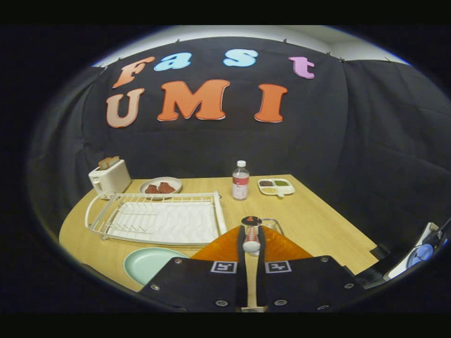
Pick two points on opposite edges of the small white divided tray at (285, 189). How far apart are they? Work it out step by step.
True size ≈ 16.9 cm
Edges: (258, 186), (293, 186)
Size in pixels = 293 - 258 = 35 px
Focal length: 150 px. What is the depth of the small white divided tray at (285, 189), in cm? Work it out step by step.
Distance from the camera = focal length × true size / size in pixels = 150 × 16.9 / 35 = 72.4 cm
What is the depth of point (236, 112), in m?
0.733
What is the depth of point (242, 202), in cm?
58.8
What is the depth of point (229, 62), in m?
0.573
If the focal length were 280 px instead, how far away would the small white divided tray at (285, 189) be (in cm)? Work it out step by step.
Distance from the camera = focal length × true size / size in pixels = 280 × 16.9 / 35 = 135.2 cm
